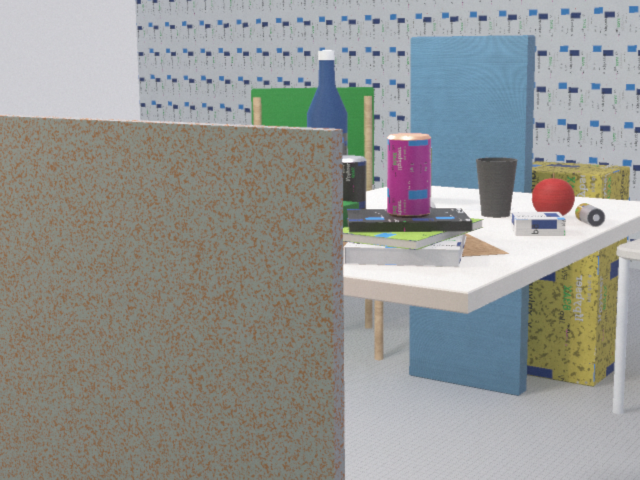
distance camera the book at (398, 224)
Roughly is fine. Roughly 1.5 m
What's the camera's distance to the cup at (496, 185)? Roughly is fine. Roughly 1.9 m
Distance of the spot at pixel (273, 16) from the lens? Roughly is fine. Roughly 6.0 m
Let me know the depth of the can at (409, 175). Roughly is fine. Roughly 1.6 m
